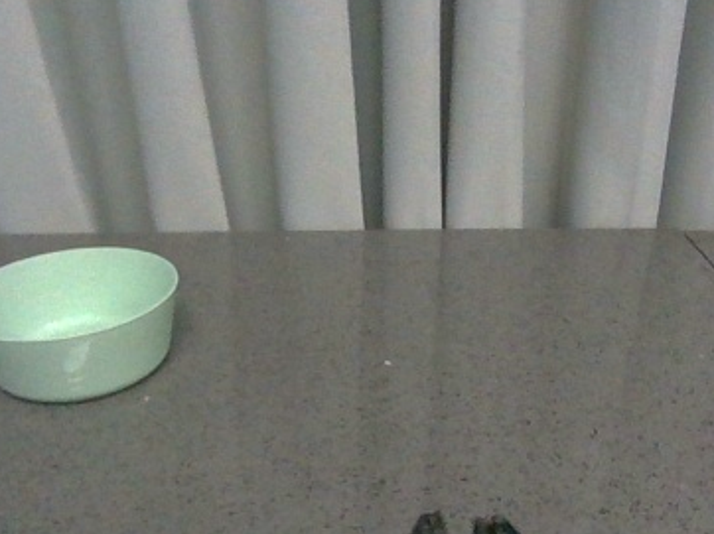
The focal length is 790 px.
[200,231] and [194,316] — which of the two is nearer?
[194,316]

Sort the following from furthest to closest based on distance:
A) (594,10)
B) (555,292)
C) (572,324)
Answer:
(594,10)
(555,292)
(572,324)

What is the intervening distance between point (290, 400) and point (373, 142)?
0.285 metres

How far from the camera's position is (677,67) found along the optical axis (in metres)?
0.614

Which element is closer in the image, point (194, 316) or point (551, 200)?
point (194, 316)

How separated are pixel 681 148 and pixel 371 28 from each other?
0.263m

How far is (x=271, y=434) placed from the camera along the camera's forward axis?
382 millimetres

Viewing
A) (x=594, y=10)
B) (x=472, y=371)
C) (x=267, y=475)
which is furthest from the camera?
(x=594, y=10)

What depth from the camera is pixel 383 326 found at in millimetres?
489

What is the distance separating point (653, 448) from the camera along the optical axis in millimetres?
366

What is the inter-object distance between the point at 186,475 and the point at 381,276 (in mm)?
241

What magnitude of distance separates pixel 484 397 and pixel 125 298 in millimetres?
230

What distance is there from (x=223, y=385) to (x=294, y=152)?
0.807 ft

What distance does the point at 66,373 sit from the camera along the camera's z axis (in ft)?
1.287

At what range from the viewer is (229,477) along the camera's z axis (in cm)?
35.2

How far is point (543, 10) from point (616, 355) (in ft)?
0.891

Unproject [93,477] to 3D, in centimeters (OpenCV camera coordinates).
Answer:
(-12.1, 9.7, 35.3)

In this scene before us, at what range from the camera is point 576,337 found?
472mm

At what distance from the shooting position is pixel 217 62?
60.6cm

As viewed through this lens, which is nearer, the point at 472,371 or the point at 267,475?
the point at 267,475

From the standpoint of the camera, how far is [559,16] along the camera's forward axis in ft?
1.946

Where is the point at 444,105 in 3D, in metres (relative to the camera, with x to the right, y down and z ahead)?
(0.068, -0.123, 0.622)

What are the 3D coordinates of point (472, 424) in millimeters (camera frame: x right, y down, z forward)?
(58, 79, 386)
